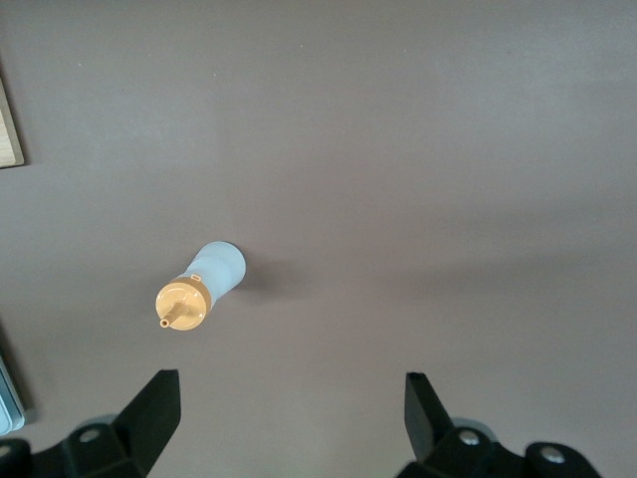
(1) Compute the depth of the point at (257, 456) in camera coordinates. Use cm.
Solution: ~62.3 cm
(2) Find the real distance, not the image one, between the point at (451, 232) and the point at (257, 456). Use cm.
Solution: ~47.0 cm
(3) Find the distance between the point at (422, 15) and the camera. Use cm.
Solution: ~47.8 cm
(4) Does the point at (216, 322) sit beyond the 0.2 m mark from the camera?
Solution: yes
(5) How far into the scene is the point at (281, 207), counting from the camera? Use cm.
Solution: ~53.3 cm
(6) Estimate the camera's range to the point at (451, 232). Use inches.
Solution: ~21.1 in
